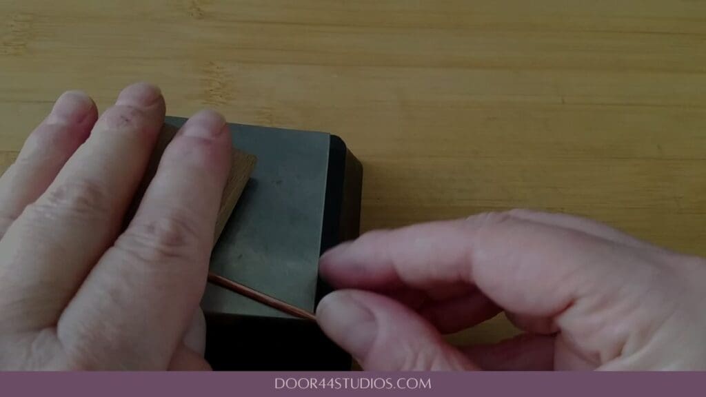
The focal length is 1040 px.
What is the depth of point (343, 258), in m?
0.324
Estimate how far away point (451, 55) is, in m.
0.415
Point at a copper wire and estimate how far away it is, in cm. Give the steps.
Location: (259, 296)
Opposite edges: (208, 276), (316, 319)
Size in pixels = √((316 - 208)² + (319 - 276)²) = 116 px
Real size ≈ 3.6 cm
Distance from the camera = focal length × real size / size in pixels = 1040 × 3.6 / 116 = 32.3 cm
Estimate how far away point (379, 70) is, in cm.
41.0
